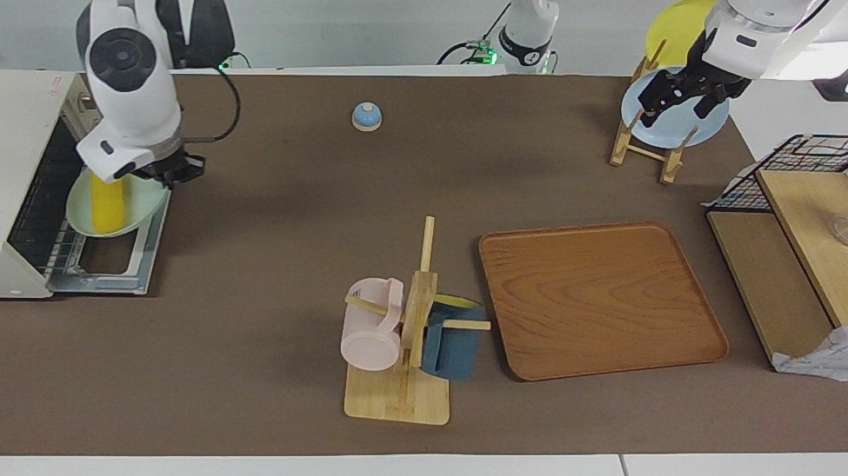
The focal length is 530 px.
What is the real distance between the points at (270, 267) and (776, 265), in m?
0.911
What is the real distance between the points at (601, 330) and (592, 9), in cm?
136.5
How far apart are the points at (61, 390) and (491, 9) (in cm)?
165.6
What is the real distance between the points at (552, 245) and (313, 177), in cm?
47.2
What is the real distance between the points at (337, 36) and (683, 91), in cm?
136.3
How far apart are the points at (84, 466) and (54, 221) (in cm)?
42.3
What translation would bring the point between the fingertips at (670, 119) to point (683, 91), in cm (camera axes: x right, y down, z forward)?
-2.7, -3.0, -7.5
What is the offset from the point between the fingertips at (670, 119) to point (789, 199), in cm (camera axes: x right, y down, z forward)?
23.2, 12.4, 6.3
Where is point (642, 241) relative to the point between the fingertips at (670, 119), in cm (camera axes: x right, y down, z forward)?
5.9, 20.6, 18.6
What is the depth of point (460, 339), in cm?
68.6
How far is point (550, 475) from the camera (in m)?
0.772
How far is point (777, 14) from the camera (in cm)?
59.8
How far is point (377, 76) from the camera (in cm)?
124.8
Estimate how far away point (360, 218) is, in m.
1.019
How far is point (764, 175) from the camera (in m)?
0.911
